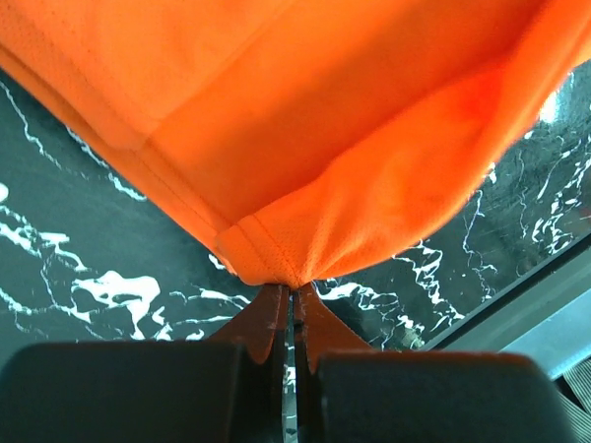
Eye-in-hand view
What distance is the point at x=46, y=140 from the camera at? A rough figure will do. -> approx. 13cm
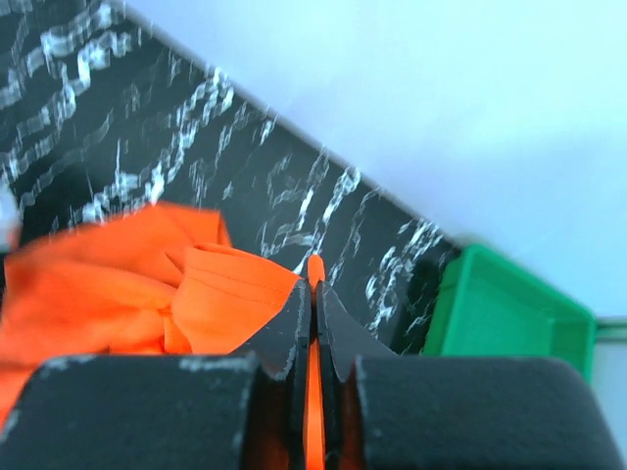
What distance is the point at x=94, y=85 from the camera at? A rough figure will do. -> approx. 45cm
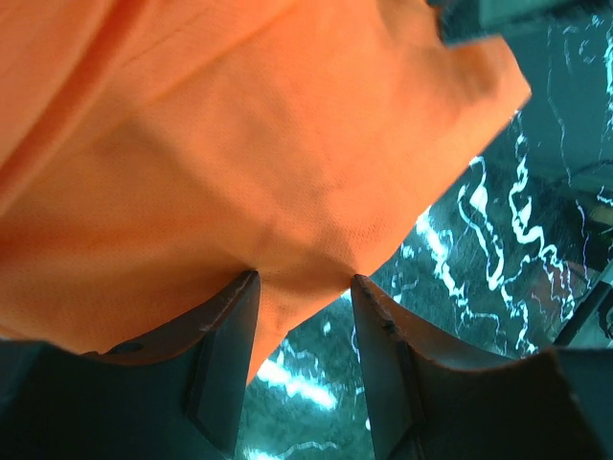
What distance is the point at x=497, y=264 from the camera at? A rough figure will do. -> approx. 26cm
